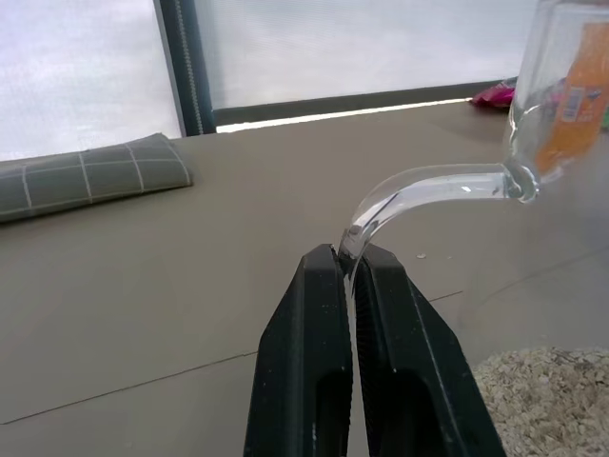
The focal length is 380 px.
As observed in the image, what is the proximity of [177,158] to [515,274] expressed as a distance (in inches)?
11.34

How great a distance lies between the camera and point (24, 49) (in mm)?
536

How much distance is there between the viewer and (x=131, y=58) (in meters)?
0.585

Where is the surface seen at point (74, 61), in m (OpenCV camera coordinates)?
(-0.350, -0.257, 0.560)

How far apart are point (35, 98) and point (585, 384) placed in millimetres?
715

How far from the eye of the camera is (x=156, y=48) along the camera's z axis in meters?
0.593

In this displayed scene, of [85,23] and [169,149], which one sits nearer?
[169,149]

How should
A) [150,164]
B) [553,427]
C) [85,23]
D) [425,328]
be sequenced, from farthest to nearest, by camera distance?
[85,23] → [150,164] → [553,427] → [425,328]

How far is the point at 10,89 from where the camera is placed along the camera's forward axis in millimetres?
548

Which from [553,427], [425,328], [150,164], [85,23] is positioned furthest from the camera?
[85,23]

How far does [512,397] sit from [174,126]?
64.1 centimetres

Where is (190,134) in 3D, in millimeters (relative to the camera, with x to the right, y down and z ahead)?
(-199, -166, 649)

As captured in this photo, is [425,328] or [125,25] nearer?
[425,328]

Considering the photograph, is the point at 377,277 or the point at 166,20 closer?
the point at 377,277

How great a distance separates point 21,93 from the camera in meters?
0.554

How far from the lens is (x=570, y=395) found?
0.128 meters

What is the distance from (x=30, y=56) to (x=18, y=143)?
0.132 metres

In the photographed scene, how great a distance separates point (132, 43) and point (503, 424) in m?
0.670

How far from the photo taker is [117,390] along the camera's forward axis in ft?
0.483

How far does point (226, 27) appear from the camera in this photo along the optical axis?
60.1 centimetres

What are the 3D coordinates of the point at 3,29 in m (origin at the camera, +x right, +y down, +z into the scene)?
(-0.426, -0.284, 0.521)

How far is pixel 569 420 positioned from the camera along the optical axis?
4.76 inches

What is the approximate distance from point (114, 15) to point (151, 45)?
0.062 meters
